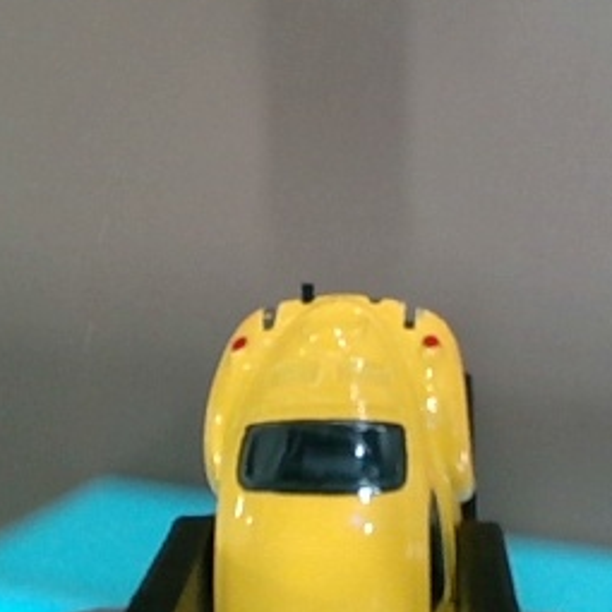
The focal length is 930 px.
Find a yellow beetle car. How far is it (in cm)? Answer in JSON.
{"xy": [337, 406], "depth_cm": 14.5}
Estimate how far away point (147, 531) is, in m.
0.310
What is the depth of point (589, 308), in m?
0.321
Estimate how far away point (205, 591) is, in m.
0.147
